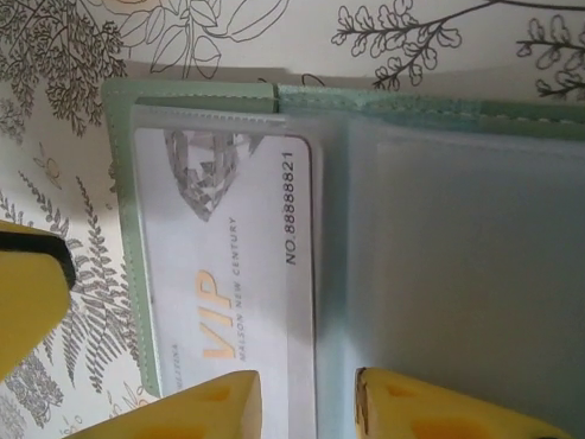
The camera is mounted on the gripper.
Kindly provide the distance between the point at x=527, y=16 and the white card at x=234, y=286.
(1) 47.9 cm
(2) 26.8 cm
(3) 14.9 cm
(4) 8.3 cm
Answer: 4
What's the distance from my viewpoint to the white card at x=234, y=286?
(1) 6.0 cm
(2) 11.6 cm
Answer: 2
Is the distance from the camera to the point at x=68, y=234 smaller than the distance from the camera to the point at x=563, y=185?
(1) Yes
(2) No
Answer: 2
Estimate how far from the lens the point at x=576, y=288 is.
(1) 7.2 cm
(2) 3.4 cm
(3) 1.6 cm
(4) 0.8 cm
Answer: 1
I'd like to know how much farther the point at x=121, y=236 is than the point at x=527, y=16 from where the camera is.
(1) 15.8 cm
(2) 8.7 cm
(3) 28.9 cm
Answer: 2
quick check: the point at x=484, y=273 or the point at x=93, y=205 closer to cam?
(1) the point at x=93, y=205
(2) the point at x=484, y=273
Answer: 2
Quick check: how far is the point at x=484, y=273 from the point at x=93, y=205?
(1) 13.2 cm
(2) 26.2 cm
Answer: 1
